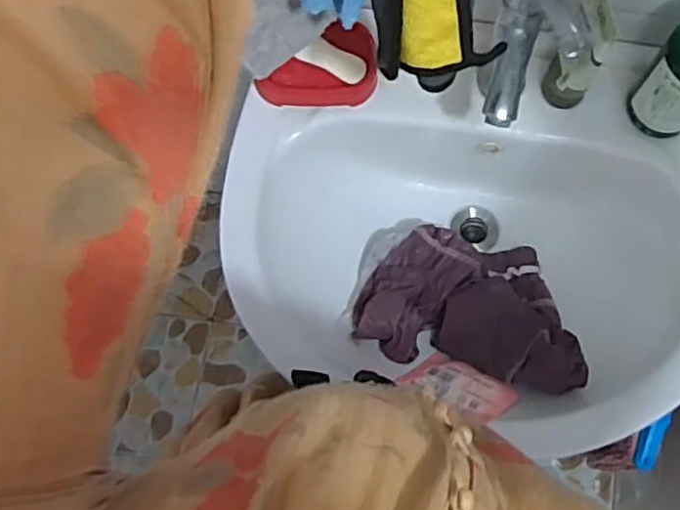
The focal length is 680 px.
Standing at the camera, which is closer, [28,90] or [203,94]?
[28,90]

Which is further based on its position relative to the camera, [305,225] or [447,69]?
[305,225]

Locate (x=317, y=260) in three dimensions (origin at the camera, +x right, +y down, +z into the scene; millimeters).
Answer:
(-26, 6, 800)

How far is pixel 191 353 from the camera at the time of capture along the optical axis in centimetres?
158.8

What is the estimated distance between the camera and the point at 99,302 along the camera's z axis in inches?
6.04

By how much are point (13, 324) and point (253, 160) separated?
0.616 meters

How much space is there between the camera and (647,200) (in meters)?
0.736

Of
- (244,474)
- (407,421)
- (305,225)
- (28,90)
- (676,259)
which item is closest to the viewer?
(28,90)

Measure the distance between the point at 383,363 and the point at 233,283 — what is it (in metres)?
0.185

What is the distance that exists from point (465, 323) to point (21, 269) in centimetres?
64.3

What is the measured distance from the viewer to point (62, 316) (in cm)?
14.6

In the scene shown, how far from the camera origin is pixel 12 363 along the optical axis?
141 millimetres

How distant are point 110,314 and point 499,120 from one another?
1.642 feet

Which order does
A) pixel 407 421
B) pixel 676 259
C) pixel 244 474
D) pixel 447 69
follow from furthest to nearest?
pixel 676 259
pixel 447 69
pixel 407 421
pixel 244 474

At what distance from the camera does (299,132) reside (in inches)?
30.07

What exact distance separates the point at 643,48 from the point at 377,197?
1.139 ft

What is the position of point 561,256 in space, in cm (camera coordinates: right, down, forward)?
(27.4, 0.2, 81.8)

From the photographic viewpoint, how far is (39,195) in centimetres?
13.4

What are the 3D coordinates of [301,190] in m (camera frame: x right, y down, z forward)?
(-0.043, -0.074, 0.784)

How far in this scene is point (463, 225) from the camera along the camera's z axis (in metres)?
0.865

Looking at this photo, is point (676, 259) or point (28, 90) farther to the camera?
point (676, 259)

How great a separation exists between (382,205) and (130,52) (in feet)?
2.344

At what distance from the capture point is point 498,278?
789mm
